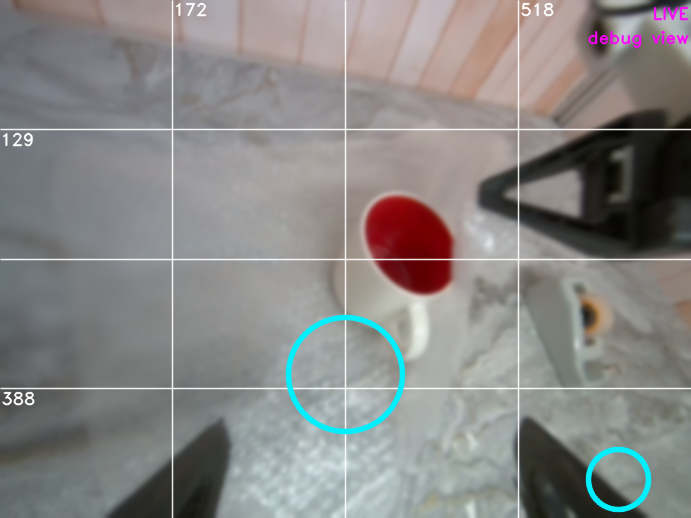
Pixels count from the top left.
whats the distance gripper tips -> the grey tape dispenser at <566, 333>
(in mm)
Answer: 302 mm
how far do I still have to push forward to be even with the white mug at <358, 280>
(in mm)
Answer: 133 mm
